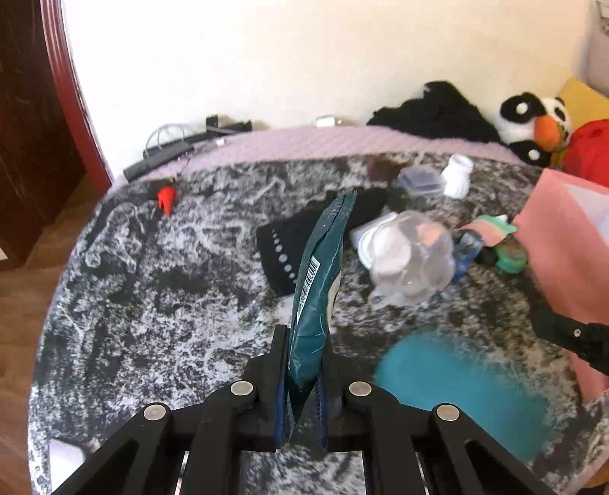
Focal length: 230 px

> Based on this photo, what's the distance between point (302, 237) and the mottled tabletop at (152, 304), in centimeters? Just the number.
20
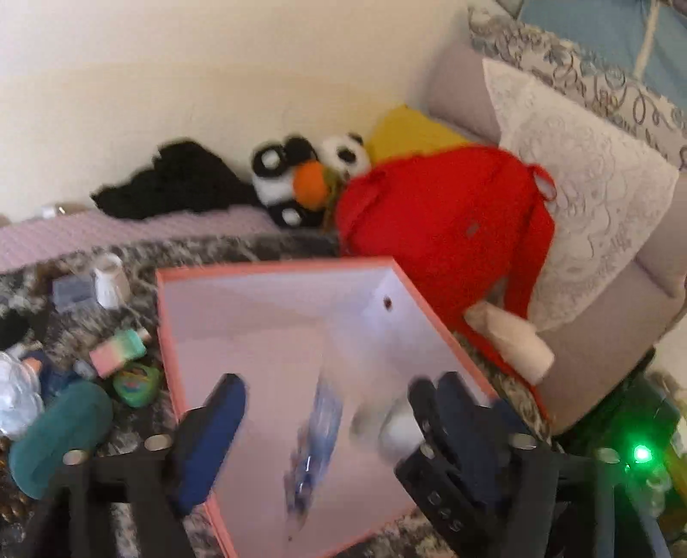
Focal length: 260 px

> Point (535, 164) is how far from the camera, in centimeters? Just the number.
56
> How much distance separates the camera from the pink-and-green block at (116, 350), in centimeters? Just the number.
28
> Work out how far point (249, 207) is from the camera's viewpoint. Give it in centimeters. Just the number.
68
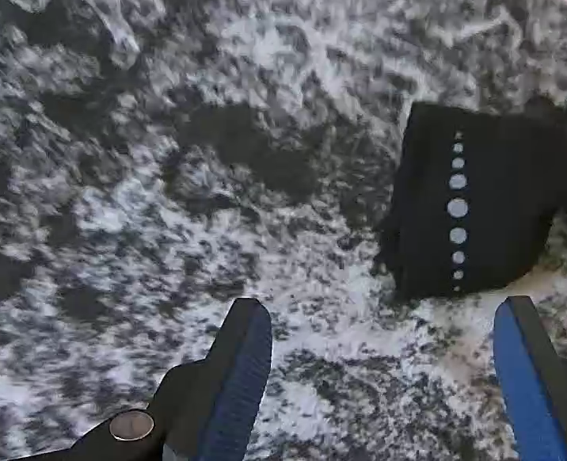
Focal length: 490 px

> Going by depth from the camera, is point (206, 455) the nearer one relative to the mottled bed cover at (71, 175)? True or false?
True.
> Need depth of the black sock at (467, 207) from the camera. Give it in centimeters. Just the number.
25
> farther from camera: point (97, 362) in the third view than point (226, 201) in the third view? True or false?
False.
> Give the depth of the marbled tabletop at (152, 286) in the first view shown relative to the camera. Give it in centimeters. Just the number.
30
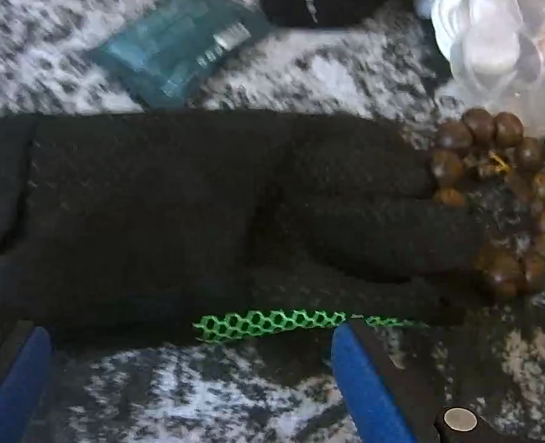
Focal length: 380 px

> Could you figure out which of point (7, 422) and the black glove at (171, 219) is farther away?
black glove at (171, 219)
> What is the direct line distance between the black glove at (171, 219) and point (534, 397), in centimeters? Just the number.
19
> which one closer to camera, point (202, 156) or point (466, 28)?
point (202, 156)
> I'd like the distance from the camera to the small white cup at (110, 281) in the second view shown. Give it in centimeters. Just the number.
33
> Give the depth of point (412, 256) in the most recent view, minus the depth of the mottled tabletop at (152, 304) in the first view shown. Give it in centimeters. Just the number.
-13
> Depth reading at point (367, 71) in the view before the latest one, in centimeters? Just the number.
31
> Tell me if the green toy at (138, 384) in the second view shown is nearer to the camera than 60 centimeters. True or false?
True.
